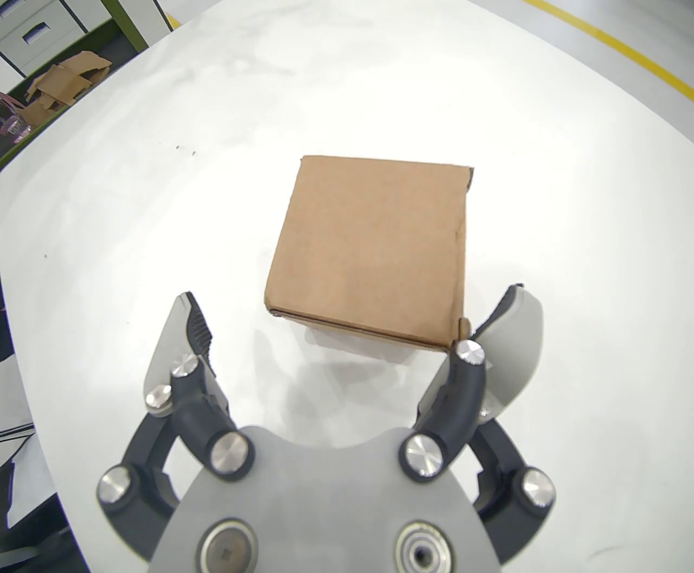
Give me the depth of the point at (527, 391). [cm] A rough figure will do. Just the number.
16

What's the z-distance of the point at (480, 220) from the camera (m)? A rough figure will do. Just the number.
0.19

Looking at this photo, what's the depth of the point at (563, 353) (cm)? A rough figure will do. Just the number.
16

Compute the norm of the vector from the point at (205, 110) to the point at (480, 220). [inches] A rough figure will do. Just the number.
11

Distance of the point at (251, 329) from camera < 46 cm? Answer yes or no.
yes

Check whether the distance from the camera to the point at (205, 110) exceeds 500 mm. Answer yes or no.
no

